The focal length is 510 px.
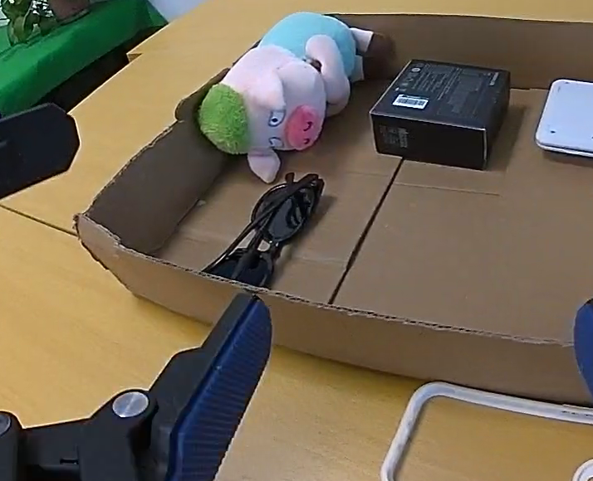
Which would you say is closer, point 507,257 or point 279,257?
point 507,257

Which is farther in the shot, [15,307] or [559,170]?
[15,307]

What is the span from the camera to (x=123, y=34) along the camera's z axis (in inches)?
49.47

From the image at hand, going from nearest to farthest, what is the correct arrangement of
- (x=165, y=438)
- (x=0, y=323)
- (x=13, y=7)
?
(x=165, y=438) < (x=0, y=323) < (x=13, y=7)

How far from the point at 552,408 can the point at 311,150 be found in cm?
32.2

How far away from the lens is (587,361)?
0.098 m

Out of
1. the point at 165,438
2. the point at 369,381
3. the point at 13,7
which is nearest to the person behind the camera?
the point at 165,438

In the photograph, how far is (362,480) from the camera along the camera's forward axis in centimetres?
26.5

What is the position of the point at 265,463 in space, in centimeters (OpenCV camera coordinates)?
(-2.4, 13.4, 28.8)

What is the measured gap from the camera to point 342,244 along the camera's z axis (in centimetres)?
38.8

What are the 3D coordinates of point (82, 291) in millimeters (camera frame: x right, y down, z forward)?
(-198, 51, 441)

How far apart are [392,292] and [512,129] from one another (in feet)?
0.682

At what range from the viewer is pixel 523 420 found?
0.840ft

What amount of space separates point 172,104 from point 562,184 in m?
0.504

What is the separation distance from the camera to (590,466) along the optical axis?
8.76 inches

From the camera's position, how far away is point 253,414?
31.4cm

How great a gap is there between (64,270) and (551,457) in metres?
0.437

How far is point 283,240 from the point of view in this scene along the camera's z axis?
0.398 m

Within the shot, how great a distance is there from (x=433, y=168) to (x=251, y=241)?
6.57 inches

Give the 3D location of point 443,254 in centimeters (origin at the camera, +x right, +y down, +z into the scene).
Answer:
(10.4, 1.1, 35.6)

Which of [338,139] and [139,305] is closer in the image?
[139,305]

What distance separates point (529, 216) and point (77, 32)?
3.899ft

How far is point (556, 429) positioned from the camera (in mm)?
245
